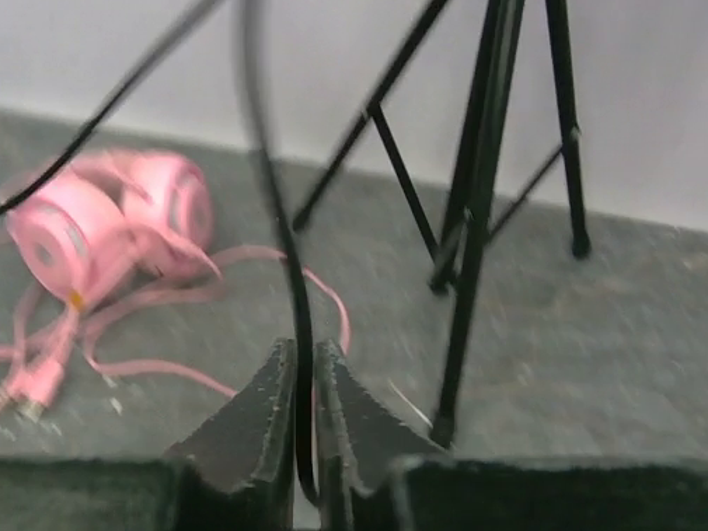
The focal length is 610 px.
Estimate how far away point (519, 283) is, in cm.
54.5
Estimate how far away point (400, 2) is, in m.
0.59
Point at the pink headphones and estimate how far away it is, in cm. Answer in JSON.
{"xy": [119, 216], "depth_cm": 46.8}
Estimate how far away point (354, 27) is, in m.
0.62
